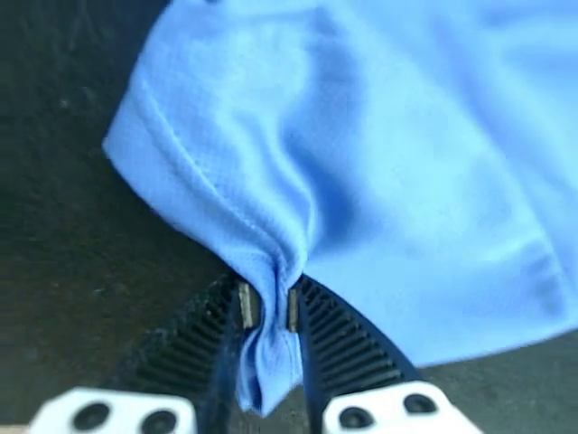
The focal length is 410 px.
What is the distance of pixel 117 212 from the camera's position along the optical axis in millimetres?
129

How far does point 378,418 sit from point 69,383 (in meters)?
0.12

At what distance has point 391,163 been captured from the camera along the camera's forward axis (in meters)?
0.12

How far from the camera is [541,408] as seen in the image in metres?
0.17

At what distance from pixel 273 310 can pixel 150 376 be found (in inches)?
1.75

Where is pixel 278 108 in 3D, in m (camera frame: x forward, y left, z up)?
(0.115, 0.002, 0.029)

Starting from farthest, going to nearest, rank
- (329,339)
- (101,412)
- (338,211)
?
(338,211), (329,339), (101,412)

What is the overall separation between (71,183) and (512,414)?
0.18 metres

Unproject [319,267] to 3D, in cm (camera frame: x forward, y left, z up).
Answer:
(13.2, -1.1, -1.8)

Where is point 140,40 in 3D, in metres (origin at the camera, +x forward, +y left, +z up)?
(0.114, 0.040, 0.047)

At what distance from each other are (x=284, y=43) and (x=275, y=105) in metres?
0.02

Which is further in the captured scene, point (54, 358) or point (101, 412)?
point (54, 358)

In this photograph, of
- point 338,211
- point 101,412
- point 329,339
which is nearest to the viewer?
point 101,412

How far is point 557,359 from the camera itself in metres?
0.16

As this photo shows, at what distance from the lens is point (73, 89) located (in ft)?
0.38

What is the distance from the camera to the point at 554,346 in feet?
0.51

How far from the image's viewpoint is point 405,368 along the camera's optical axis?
87mm

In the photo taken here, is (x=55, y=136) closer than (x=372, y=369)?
No

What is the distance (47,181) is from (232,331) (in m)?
0.07

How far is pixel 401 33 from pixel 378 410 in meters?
0.10

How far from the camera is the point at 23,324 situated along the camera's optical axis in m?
0.14

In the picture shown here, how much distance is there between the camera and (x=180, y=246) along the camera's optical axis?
0.439 ft
